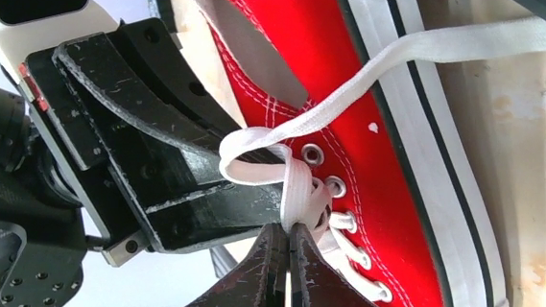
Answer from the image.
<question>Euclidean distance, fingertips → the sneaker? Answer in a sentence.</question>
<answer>The sneaker is 7.7 centimeters away.</answer>
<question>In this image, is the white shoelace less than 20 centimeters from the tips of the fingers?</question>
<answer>yes</answer>
